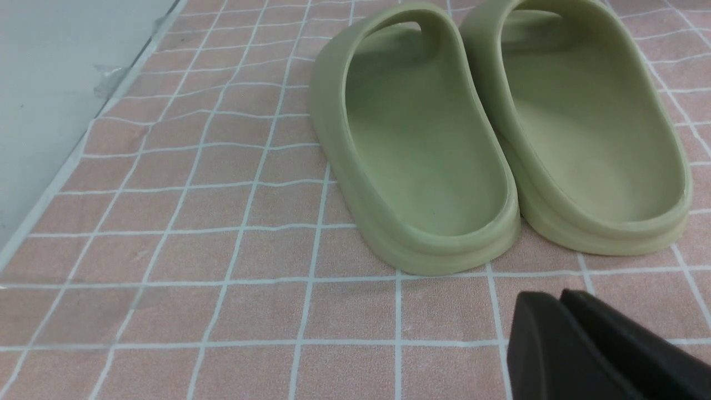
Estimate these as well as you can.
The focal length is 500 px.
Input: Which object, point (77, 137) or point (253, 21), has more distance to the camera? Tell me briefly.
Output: Point (253, 21) lies farther out.
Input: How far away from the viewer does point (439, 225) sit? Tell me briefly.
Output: Maybe 265 mm.
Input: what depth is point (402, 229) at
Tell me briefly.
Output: Around 253 mm.
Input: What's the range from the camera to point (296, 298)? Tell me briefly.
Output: Point (296, 298) sits about 267 mm away.
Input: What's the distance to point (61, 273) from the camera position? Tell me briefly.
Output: That's 300 mm.
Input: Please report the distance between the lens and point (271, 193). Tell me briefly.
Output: The depth is 327 mm.
